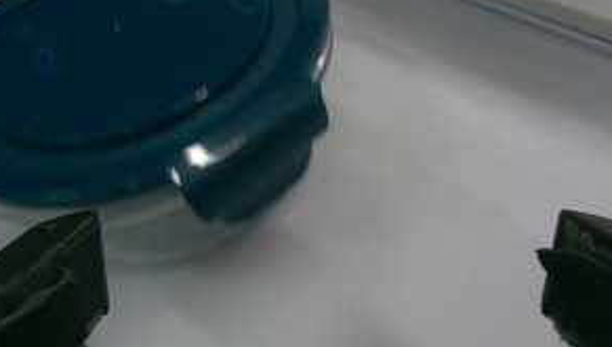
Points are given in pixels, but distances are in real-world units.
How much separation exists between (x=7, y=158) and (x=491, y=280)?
162 millimetres

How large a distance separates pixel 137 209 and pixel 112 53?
0.06 meters

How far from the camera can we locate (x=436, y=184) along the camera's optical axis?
18.9 cm

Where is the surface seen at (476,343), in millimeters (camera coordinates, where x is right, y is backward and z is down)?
(55, -148, 56)

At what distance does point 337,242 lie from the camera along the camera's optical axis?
0.18m

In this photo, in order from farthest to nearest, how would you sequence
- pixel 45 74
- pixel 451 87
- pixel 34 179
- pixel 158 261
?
pixel 451 87 → pixel 158 261 → pixel 45 74 → pixel 34 179

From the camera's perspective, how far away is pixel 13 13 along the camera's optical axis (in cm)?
17.8

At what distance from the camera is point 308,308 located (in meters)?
0.16

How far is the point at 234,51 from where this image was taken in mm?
147

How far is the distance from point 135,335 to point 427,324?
10.4 centimetres

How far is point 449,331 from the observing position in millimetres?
152

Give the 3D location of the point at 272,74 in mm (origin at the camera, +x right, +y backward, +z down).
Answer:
(-10, -139, -29)

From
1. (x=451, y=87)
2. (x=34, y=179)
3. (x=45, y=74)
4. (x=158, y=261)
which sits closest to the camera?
(x=34, y=179)

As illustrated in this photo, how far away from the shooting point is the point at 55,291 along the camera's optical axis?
6.7cm

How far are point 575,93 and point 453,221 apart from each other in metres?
0.09

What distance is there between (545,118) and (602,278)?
0.475 feet

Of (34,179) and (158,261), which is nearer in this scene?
(34,179)

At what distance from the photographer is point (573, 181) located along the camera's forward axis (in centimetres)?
18.2

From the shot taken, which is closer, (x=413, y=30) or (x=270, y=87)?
(x=270, y=87)

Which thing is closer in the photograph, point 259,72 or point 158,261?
point 259,72

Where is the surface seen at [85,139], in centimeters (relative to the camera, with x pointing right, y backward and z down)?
(-6.4, -13.0, -1.0)

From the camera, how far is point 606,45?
220mm

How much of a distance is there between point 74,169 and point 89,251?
5.6 centimetres
